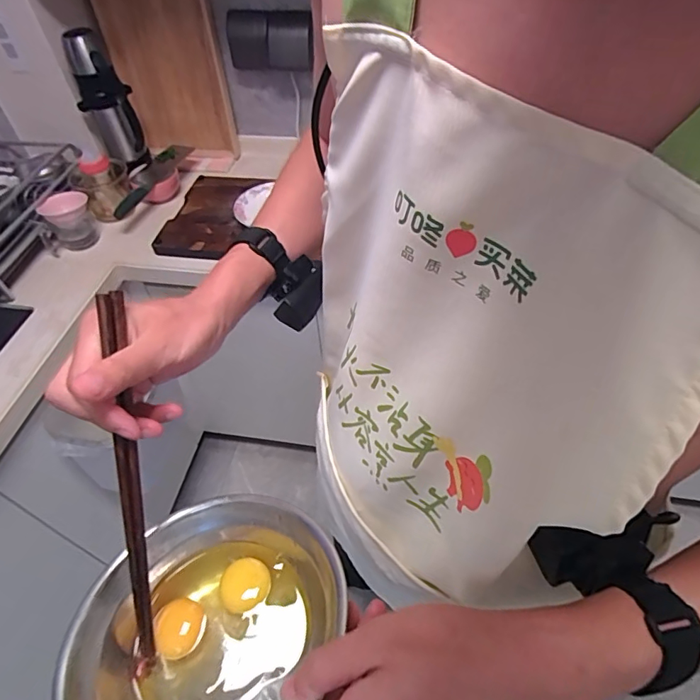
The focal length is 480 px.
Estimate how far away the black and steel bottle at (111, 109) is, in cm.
105.5
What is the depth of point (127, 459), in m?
0.31
